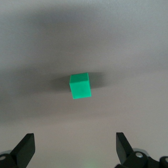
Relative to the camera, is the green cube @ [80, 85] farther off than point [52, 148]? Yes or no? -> no
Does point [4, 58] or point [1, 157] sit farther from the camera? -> point [4, 58]
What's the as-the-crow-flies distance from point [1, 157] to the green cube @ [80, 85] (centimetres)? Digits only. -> 16.4
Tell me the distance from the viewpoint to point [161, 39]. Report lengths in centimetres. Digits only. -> 23.9
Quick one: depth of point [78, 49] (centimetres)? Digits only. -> 25.0
